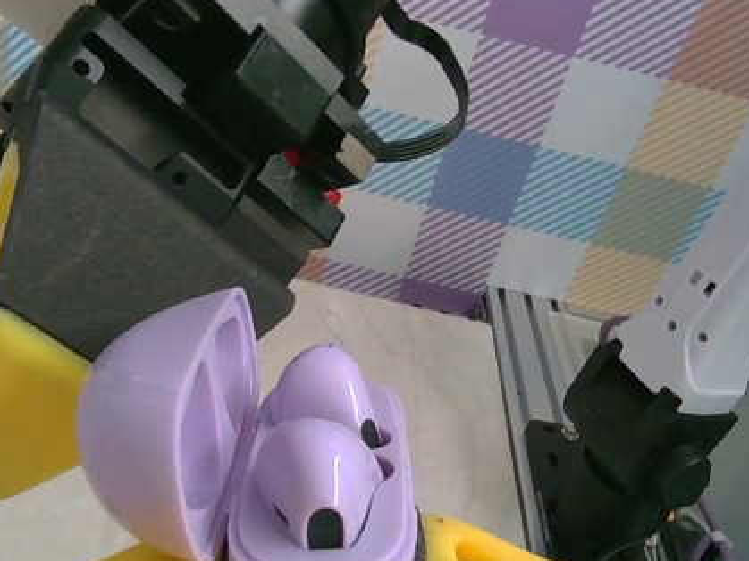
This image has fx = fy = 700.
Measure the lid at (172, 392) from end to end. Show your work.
Physical size ~ 2.7 cm
Opposite edges: (134, 534), (198, 299)
Apparent size = sqrt((198 - 134)**2 + (534 - 299)**2) = 244 px
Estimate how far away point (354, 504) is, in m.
0.069
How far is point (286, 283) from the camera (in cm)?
14.5
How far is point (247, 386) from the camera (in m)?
0.094
